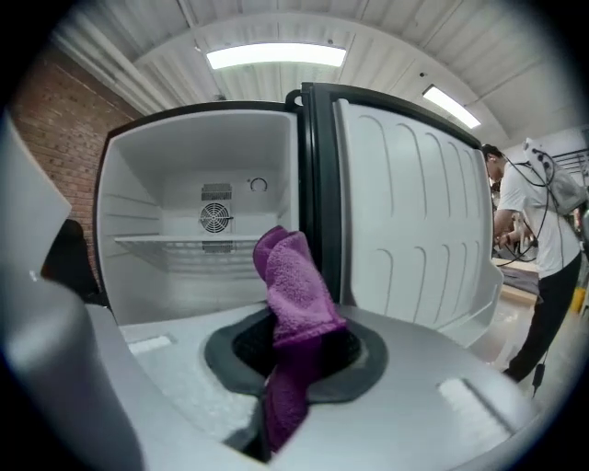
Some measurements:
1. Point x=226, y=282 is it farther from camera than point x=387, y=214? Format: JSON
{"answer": true}
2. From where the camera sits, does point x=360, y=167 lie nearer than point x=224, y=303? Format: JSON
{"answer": true}
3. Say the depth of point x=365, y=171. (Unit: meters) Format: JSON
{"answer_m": 0.107}
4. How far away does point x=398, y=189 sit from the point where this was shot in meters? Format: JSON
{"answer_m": 0.116}
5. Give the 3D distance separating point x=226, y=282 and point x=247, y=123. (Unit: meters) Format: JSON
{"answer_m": 0.382}
